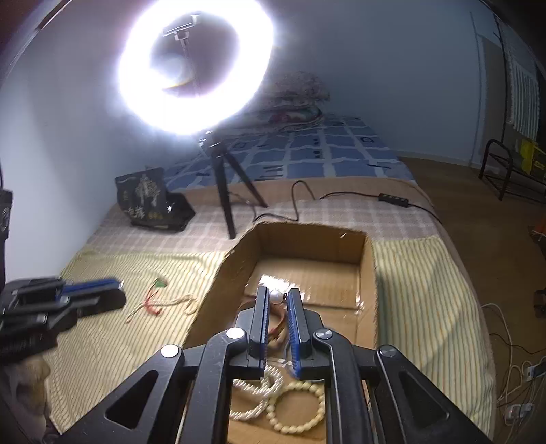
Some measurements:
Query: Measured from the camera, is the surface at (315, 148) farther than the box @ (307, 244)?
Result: Yep
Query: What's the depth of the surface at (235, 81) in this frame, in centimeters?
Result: 24.7 centimetres
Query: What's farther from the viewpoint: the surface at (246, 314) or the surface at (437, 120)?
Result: The surface at (437, 120)
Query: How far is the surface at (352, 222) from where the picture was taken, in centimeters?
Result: 36.7 centimetres
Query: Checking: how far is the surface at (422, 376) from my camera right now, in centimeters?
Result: 4.7 centimetres
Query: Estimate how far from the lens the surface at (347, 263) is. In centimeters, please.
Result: 29.0 centimetres
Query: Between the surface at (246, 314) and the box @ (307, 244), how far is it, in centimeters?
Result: 21.1 centimetres
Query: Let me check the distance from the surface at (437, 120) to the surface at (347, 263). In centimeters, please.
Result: 170.6 centimetres
